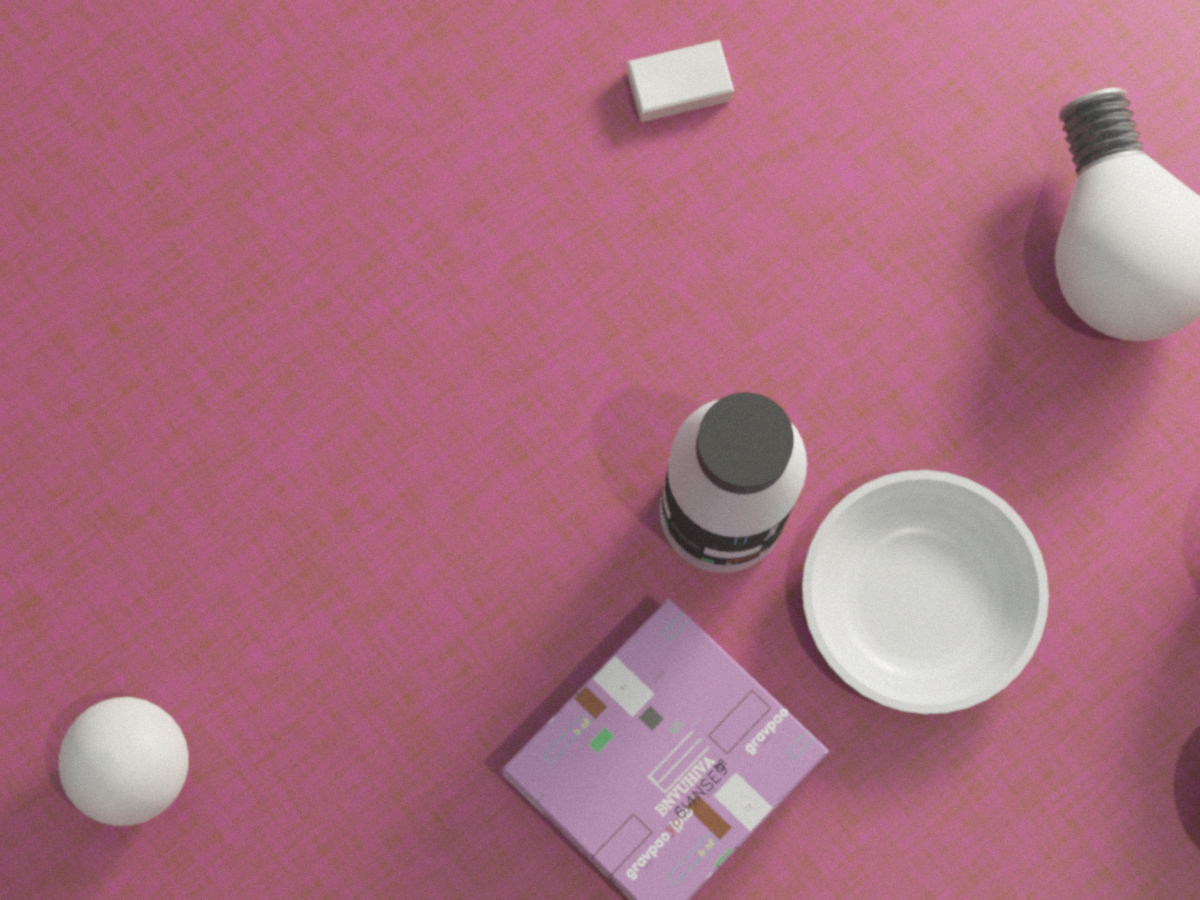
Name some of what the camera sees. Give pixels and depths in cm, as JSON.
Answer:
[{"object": "bowl", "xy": [925, 591], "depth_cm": 85.9}, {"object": "box", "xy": [664, 760], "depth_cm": 82.4}]

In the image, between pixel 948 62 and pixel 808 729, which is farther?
pixel 948 62

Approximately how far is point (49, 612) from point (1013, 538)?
33.8 centimetres

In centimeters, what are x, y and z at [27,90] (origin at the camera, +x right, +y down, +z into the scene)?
(-21.0, -13.2, 89.9)

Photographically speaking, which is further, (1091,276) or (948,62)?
(948,62)

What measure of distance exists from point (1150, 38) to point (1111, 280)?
4.86 inches

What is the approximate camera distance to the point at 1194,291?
83.9cm

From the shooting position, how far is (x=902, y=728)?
852 millimetres

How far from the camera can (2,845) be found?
0.839 m

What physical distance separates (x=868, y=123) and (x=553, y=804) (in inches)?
10.92

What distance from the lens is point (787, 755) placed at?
82.5cm

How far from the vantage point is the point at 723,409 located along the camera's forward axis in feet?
2.491

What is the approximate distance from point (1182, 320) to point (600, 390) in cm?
20.5

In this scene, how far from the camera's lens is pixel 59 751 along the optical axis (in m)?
0.846

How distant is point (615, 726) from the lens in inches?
32.52

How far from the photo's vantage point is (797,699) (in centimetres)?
85.4

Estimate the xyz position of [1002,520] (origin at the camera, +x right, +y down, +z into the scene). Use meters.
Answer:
(0.140, 0.025, 0.853)
